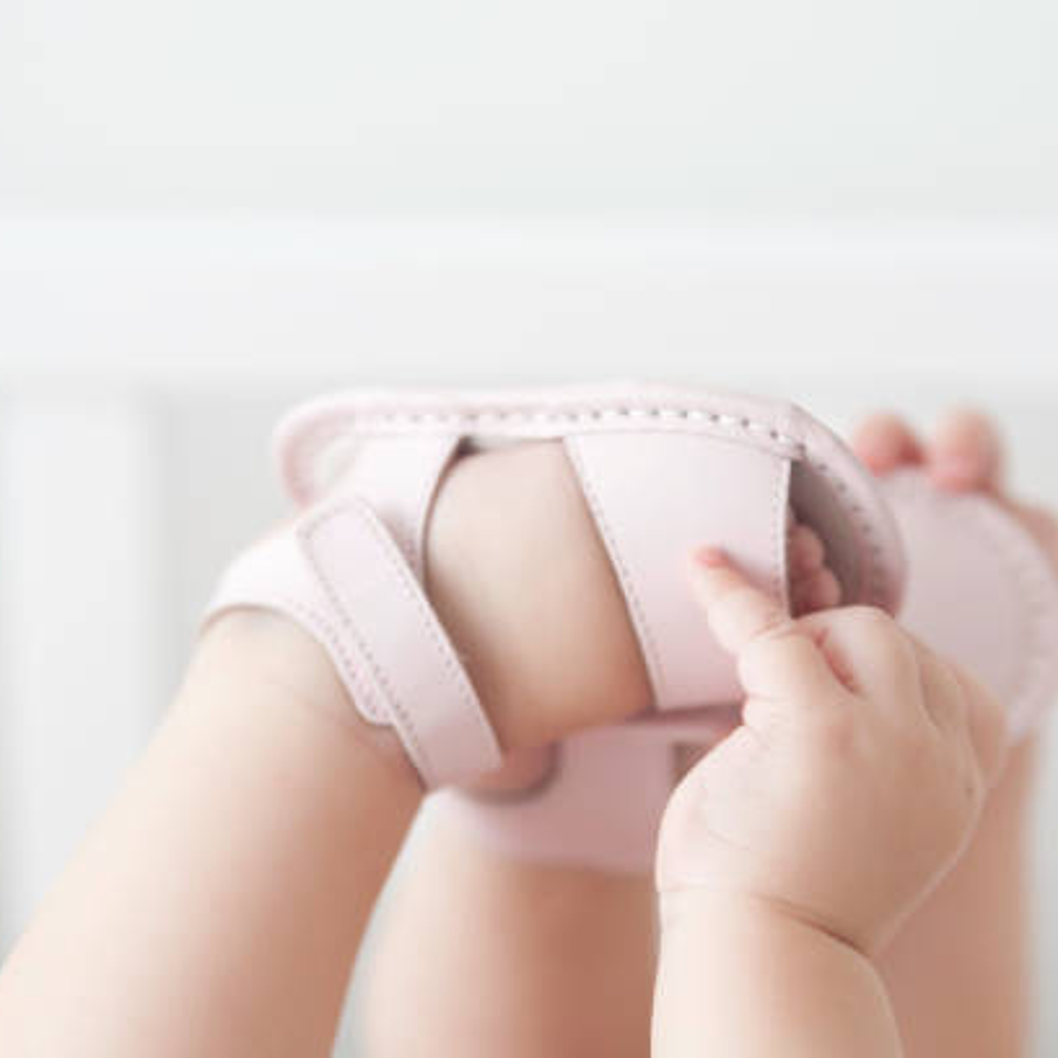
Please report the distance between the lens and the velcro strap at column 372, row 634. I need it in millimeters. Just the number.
348
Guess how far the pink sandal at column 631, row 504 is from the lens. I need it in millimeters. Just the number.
345
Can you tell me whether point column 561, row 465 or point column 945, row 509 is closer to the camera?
point column 561, row 465
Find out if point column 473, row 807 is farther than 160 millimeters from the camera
yes
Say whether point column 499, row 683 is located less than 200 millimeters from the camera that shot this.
no
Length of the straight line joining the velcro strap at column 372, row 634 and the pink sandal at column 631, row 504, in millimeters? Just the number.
46
